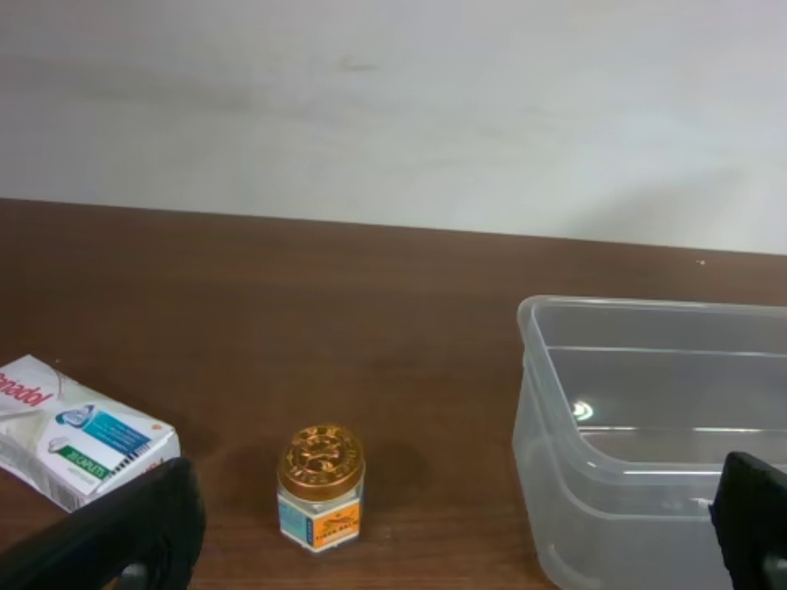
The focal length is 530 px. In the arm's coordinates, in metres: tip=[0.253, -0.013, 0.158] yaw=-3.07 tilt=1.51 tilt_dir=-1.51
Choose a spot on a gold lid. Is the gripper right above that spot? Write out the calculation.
Gold lid: at (320, 489)
Where the gripper would land: below the image
Error right in the image ≈ -0.049 m
Error up in the image ≈ 0.098 m
Image right, in the arm's axes = (cos(yaw), sin(yaw)) = (cos(-3.07), sin(-3.07)) = (-0.997, -0.072)
Image up, in the arm's axes = (-sin(yaw), cos(yaw)) = (0.072, -0.997)
Move = error right * image right + error up * image up = -0.049 * (-0.997, -0.072) + 0.098 * (0.072, -0.997) = (0.056, -0.094) m
Target = tip + move = (0.253, -0.013) + (0.056, -0.094) = (0.309, -0.107) m
Distance to move = sqrt(0.056^2 + (-0.094)^2) = 0.109 m
Lined up (within 0.02 m)? 0.109 >= 0.02, so no
